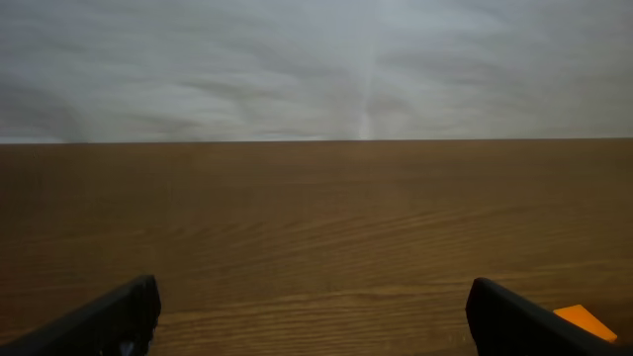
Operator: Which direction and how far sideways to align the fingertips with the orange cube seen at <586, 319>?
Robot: right: 0.258 metres
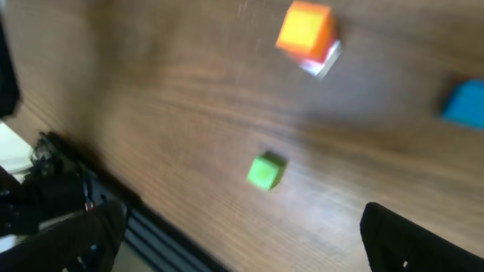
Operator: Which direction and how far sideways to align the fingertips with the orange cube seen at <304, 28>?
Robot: right: 0.042 metres
